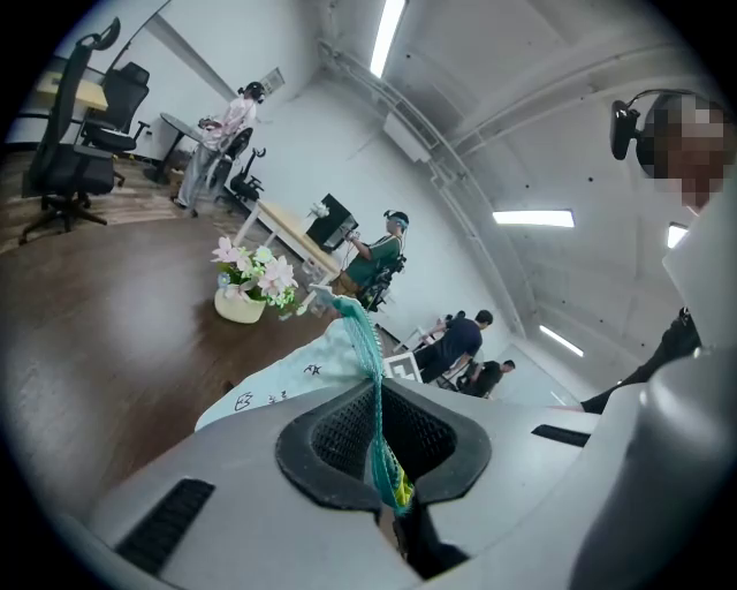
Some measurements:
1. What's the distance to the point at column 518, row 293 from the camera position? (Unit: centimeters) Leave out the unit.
397.0
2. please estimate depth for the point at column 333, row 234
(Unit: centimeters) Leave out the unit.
177.8
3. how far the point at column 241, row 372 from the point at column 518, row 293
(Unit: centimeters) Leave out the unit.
561.2
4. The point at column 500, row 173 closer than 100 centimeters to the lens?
no
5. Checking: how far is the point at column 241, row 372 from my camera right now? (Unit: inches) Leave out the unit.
11.5
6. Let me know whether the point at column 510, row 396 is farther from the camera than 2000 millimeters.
yes
